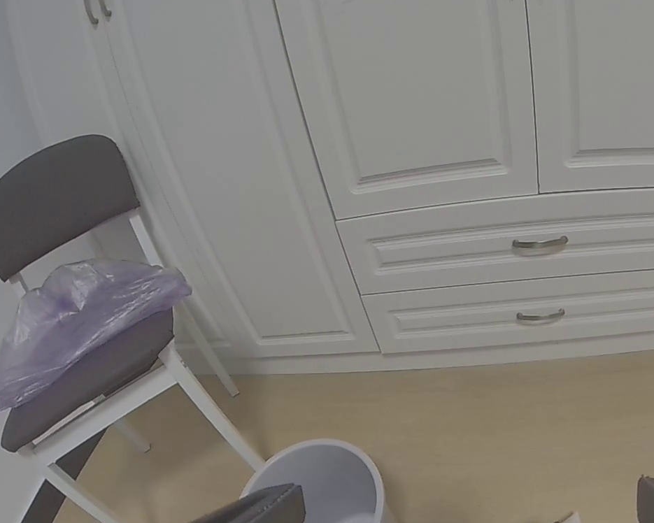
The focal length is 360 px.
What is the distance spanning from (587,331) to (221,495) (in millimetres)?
951

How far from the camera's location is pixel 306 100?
648mm

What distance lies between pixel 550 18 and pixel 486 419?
2.565ft

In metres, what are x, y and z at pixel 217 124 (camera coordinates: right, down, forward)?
(-0.226, -0.266, 0.733)

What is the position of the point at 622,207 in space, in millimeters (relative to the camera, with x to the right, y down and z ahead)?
(524, -118, 512)

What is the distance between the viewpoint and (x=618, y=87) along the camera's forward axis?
0.432 metres

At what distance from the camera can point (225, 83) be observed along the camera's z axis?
0.685 m

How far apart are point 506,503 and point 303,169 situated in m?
0.738

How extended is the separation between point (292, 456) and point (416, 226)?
0.466 metres

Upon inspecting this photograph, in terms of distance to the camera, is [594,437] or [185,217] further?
[185,217]

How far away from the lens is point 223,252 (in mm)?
898

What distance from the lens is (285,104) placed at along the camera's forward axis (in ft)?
2.181

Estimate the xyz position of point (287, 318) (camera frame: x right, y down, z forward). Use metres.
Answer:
(-0.103, 0.141, 0.946)

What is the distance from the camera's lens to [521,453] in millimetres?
583

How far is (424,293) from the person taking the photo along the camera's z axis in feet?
2.510

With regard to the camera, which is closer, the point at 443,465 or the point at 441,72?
the point at 441,72

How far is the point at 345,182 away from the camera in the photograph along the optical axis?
70.0 centimetres

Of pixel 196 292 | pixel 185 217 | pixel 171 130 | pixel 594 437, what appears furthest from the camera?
pixel 196 292

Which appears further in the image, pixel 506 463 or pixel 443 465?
pixel 443 465

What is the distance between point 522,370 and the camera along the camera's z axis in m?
0.761

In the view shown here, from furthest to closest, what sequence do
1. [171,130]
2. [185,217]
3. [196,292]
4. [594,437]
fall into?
[196,292] > [185,217] > [171,130] > [594,437]

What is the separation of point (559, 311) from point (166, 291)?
0.784 m

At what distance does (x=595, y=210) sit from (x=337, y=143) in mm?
493
